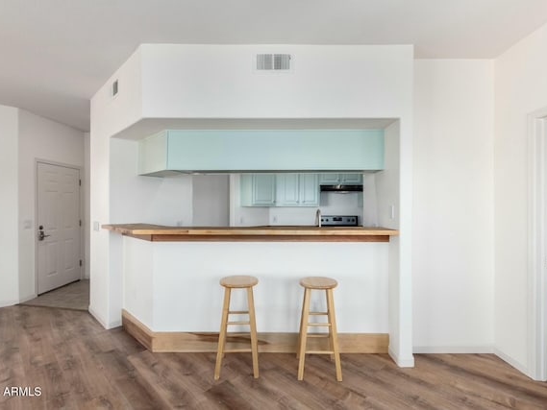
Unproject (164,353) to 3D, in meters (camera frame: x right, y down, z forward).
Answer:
(-0.94, 1.30, 2.57)

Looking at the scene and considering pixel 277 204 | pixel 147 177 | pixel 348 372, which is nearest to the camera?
pixel 348 372

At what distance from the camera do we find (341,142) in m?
2.62

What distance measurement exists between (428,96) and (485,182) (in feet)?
3.03

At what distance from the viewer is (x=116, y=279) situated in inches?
125

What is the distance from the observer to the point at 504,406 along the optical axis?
6.17 ft

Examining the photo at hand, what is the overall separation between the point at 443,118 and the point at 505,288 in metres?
1.55

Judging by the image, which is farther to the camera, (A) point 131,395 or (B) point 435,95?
(B) point 435,95

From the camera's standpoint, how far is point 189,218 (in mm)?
3808

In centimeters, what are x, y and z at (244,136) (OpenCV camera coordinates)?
(-26, -62, 267)

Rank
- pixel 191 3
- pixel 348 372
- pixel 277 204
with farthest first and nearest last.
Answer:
pixel 277 204, pixel 348 372, pixel 191 3

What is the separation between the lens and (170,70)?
2.39m

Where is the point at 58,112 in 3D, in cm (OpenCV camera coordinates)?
(-295, -127, 409)

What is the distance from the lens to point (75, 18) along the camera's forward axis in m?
2.09

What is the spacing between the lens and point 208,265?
104 inches

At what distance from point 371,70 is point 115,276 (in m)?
3.20

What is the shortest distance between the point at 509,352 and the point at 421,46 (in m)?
2.64

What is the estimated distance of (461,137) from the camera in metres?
2.56

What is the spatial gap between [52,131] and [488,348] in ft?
19.8

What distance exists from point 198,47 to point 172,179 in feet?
5.37

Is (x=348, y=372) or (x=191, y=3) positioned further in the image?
(x=348, y=372)

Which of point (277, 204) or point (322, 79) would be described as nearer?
point (322, 79)

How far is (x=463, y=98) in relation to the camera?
2.57m
